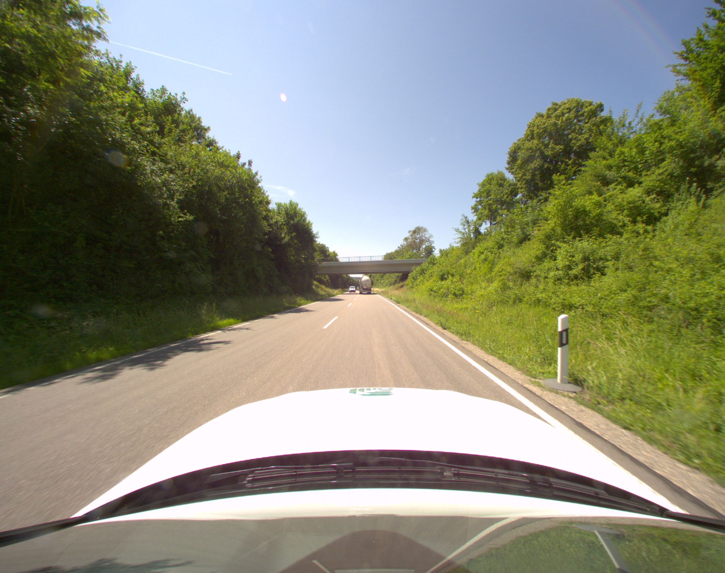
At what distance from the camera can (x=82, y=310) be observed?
9620 mm

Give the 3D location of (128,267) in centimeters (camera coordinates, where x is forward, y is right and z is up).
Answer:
(1183, -1042, 74)

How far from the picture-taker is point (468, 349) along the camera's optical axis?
20.7ft

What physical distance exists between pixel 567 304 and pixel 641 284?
2451 mm

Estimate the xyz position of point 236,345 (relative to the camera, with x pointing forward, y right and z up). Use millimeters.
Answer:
(7369, -3568, -1636)

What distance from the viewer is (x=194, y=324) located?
35.8ft

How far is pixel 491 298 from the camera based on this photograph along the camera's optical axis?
16053 mm

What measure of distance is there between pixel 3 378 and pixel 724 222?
17226 millimetres

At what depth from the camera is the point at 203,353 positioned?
21.7 ft

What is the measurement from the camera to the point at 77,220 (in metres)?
9.82

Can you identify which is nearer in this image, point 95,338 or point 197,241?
point 95,338

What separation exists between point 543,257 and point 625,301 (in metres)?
6.40

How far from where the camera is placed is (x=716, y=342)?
17.3 feet

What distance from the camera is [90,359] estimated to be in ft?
20.1

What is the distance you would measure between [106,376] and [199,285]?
12680mm

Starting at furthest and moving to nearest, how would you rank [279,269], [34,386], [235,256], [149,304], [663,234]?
[279,269] → [235,256] → [149,304] → [663,234] → [34,386]

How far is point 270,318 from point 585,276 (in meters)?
14.5

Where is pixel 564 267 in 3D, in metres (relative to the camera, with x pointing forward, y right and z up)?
(11.51, 8.36, 0.71)

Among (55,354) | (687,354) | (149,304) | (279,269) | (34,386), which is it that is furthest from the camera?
(279,269)

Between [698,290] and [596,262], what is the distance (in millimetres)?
4897

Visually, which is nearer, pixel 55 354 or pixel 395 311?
pixel 55 354

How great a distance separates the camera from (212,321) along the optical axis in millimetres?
12097

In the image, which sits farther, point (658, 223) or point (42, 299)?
point (658, 223)
